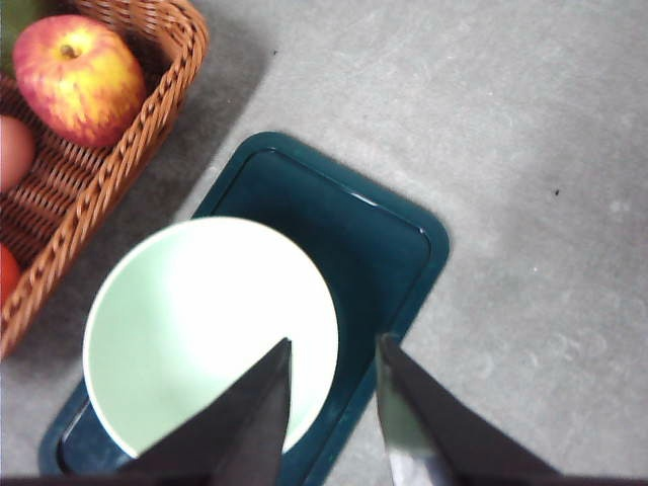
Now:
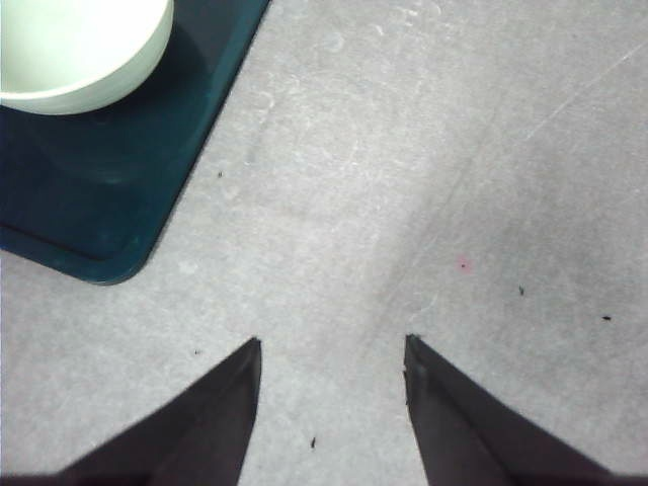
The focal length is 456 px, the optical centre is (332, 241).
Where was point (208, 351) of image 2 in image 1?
out of view
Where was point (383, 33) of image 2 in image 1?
[537, 365]
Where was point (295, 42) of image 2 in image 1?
[440, 360]
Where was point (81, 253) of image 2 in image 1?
out of view
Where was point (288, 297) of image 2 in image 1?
out of view
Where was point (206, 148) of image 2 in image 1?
[335, 470]
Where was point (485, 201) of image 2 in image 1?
out of view
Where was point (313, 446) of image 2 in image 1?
out of view
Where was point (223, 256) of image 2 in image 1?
out of view
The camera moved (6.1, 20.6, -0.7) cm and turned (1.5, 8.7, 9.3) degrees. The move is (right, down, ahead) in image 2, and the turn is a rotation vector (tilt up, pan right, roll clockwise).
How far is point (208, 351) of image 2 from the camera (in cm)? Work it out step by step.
In image 1: out of view, so can't triangulate
Estimated depth: about 25.7 cm
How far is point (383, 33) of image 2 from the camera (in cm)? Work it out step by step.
In image 1: (537, 365)
Lens distortion: small
With the camera's turn undone = (537, 365) rotated by (-1.5, -8.7, -9.3) degrees = (477, 343)
Shift in y = 343 - 33 = 310 px
Pixels from centre = 343 - 241 = 102 px
Depth = (focal length * move down - pixels from centre * move ahead) / shift = (456 * 20.6 - 102 * (-0.7)) / 310 = (9393.6 - (-71.4)) / 310 = 9465 / 310 = 30.5 cm
